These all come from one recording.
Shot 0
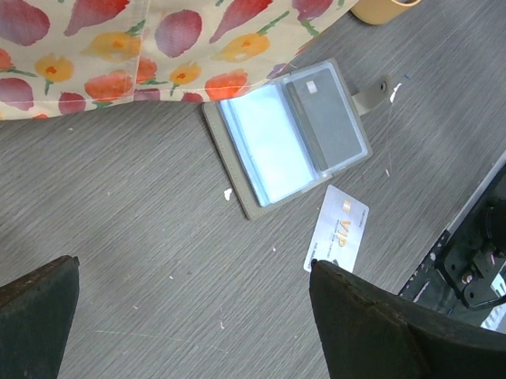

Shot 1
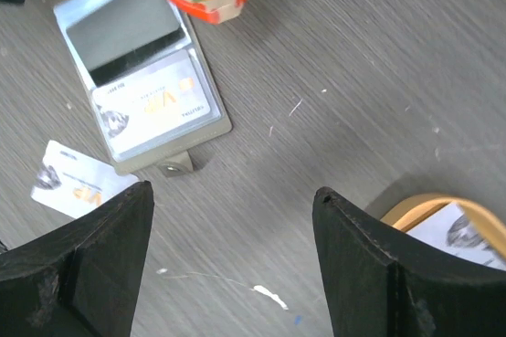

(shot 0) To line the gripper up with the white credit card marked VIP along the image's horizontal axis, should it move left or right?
right
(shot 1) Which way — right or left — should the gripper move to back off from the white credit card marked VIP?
right
